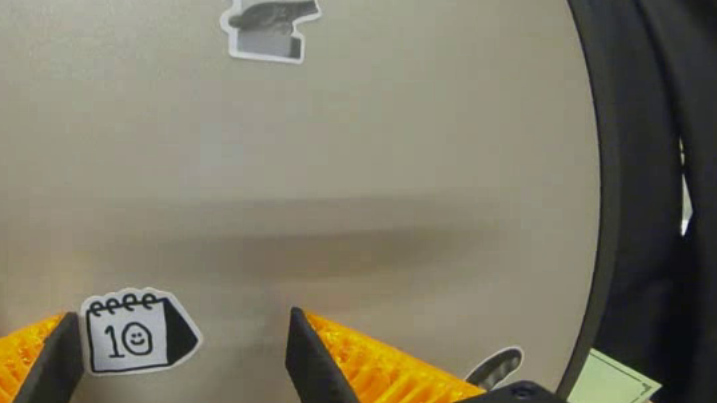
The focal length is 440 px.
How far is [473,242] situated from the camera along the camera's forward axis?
0.201 m

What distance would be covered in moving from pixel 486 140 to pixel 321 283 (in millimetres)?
107

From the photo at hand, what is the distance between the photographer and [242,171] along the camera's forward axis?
0.500 ft

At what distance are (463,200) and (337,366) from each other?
4.26 inches

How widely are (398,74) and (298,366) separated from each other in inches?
5.36

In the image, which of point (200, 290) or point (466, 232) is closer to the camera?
point (200, 290)

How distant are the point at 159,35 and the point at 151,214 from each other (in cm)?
7.8

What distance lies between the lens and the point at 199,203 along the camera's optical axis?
14.7cm

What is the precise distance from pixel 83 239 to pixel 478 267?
0.175 metres

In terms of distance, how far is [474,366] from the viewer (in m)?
0.213

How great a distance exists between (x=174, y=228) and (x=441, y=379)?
10.8 cm

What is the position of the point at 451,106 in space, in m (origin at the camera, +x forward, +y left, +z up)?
(0.191, -0.045, 0.046)

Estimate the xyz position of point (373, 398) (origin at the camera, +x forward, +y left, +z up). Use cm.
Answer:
(10.5, -0.9, -5.9)

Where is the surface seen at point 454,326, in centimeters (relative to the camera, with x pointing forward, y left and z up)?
(20.2, -5.2, -6.8)

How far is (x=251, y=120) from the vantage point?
6.01 inches

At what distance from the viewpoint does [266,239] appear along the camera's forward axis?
158mm

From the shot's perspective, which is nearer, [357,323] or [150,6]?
[150,6]

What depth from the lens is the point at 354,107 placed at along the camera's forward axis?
170mm

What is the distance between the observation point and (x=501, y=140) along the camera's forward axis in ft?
0.673

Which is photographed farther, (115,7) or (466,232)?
(466,232)

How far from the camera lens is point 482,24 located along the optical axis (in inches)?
7.88
